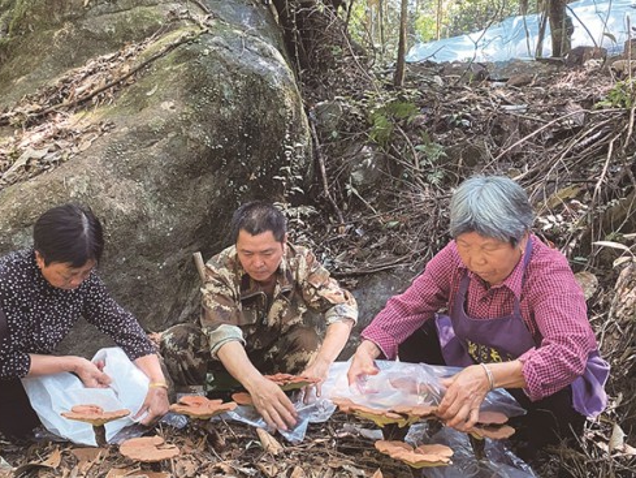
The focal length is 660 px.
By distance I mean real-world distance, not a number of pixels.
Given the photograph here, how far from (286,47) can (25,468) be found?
549cm

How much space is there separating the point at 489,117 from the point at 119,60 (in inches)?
136

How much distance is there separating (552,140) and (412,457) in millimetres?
4257

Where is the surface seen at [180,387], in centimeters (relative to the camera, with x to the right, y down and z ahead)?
(-79, 85, 379)

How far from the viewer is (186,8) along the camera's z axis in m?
5.80

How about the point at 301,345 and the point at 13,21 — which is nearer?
the point at 301,345

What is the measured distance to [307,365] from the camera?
144 inches

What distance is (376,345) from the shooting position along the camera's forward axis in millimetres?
3192

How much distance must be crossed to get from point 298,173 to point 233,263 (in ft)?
7.49

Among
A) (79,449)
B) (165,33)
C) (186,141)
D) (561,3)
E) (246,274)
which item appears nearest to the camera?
(79,449)

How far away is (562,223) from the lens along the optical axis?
476 cm

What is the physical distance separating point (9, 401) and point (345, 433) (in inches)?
63.1

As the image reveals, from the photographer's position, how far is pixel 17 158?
4351 mm

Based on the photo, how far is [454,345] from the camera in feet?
10.8

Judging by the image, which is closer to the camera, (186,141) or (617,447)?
(617,447)

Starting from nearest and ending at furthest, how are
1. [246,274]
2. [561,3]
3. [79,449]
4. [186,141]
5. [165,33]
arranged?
[79,449] → [246,274] → [186,141] → [165,33] → [561,3]

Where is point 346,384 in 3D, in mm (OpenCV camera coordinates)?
(134, 685, 3135)

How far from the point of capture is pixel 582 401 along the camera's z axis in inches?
112

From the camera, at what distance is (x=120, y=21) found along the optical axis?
19.0ft

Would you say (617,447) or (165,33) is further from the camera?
(165,33)

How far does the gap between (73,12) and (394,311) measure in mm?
4292

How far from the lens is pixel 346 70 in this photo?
290 inches

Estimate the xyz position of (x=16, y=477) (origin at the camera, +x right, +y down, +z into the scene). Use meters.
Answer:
(-1.23, 0.97, 2.65)
